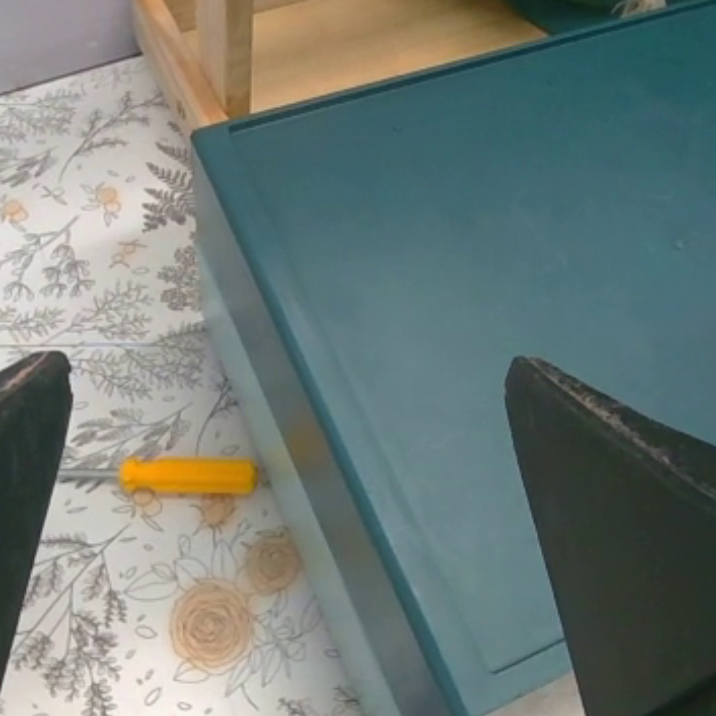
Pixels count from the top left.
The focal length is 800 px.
In the image, the sideways direction away from the teal box at (686,203) for the gripper is left.
Horizontal move in the image needed to bring the yellow-handled screwdriver at (232,477) to the teal box at (686,203): right.
The vertical direction in the picture that takes the teal box at (686,203) to the yellow-handled screwdriver at (232,477) is down.
